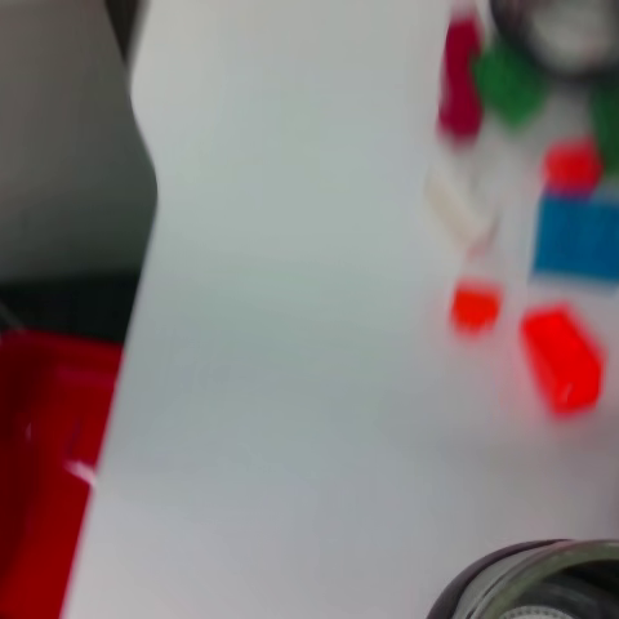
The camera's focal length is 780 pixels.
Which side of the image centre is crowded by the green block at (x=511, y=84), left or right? right
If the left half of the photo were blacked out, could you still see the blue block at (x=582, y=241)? yes
